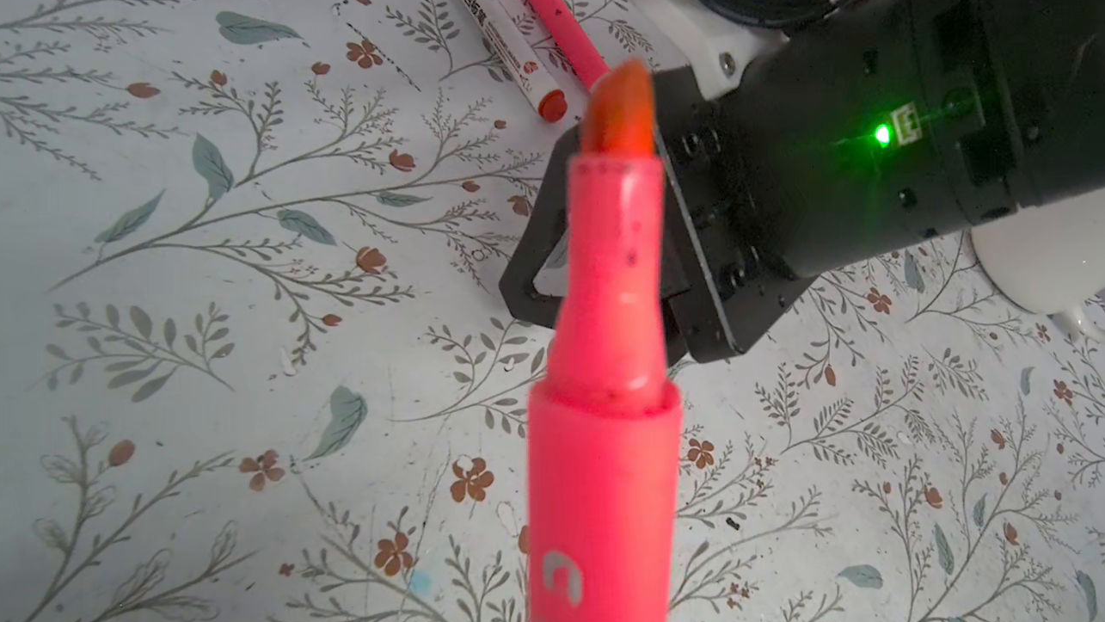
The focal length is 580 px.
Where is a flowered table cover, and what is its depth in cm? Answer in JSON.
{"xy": [181, 366], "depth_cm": 19.3}
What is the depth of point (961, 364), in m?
0.37
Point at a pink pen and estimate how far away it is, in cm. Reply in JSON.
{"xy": [610, 335], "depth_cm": 5.1}
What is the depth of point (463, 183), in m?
0.27
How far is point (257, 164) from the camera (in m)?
0.23
